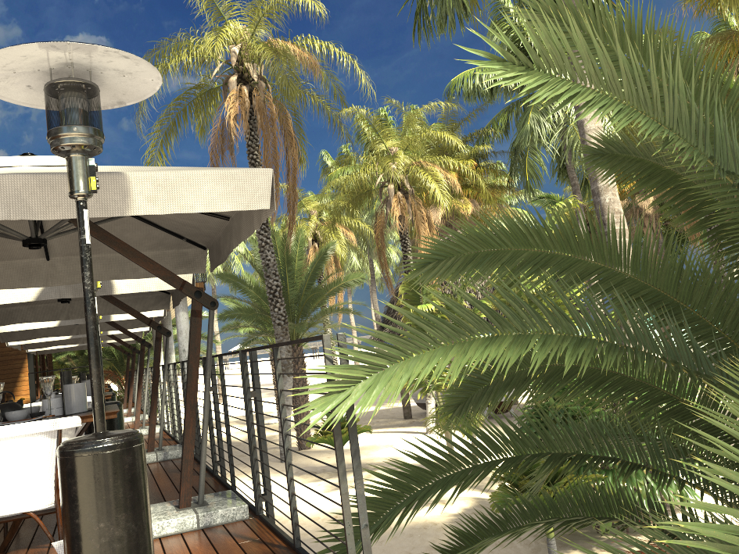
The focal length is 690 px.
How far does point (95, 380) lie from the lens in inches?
105

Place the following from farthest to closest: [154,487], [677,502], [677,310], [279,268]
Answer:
[279,268], [154,487], [677,310], [677,502]

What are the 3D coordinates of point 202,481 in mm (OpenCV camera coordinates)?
(-1029, 1265, 4319)

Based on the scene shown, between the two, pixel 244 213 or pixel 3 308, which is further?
pixel 3 308

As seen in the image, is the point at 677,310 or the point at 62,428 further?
the point at 677,310

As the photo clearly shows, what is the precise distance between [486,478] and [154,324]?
295 inches

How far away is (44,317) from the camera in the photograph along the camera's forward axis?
27.2 ft

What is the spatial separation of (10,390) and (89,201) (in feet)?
56.8

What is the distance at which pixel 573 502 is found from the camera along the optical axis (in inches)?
141

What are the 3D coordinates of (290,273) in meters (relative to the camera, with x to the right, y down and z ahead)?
(-2.19, -0.09, 19.31)

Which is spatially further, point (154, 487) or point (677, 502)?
point (154, 487)

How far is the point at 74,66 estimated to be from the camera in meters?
2.80

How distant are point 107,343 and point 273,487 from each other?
18.6 feet

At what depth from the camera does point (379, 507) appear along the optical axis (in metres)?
3.24

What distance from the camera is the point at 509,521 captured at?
369 cm

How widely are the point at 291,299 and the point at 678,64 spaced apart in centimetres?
1745

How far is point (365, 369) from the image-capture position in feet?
8.50

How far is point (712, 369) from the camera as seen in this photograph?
282 centimetres

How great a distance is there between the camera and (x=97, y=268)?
5404mm

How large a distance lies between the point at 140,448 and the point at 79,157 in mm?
1151

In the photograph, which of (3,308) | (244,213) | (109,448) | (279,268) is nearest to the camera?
(109,448)

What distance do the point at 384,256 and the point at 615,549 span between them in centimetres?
1788

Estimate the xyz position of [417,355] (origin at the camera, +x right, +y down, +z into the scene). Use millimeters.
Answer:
(183, 297, 2614)
